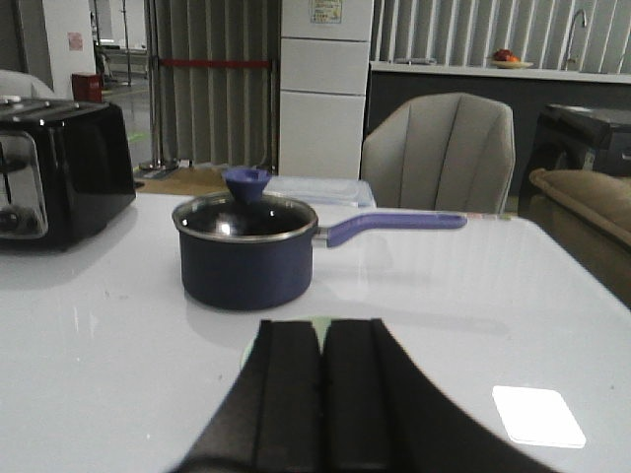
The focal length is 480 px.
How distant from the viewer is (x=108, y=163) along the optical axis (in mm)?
758

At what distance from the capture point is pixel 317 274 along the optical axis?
0.652m

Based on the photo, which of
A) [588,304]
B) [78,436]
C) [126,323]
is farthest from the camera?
[588,304]

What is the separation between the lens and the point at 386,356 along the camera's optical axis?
96mm

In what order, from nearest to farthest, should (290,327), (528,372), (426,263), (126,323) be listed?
1. (290,327)
2. (528,372)
3. (126,323)
4. (426,263)

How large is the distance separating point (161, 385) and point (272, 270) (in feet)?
0.554

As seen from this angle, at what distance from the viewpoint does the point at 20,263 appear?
24.99 inches

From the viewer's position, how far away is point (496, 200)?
1424 millimetres

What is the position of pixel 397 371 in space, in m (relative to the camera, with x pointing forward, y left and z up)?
(0.091, -0.016, -0.027)

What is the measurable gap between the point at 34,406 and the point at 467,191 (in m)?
1.366

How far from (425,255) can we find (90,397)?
0.487 metres

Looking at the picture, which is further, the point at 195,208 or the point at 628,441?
the point at 195,208

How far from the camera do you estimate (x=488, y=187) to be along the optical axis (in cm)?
144.9

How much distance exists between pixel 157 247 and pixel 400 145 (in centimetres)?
107.6

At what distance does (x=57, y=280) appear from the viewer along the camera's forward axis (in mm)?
598

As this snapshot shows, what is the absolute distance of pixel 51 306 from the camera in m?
0.539

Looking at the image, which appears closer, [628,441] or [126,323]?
[628,441]

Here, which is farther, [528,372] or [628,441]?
[528,372]

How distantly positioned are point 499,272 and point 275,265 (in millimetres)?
340

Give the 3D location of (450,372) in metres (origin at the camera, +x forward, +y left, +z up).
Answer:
(0.465, -0.131, -0.141)

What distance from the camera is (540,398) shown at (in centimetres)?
43.7

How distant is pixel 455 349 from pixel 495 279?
0.657 ft

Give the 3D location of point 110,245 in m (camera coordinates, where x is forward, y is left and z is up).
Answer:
(0.699, 0.288, -0.030)
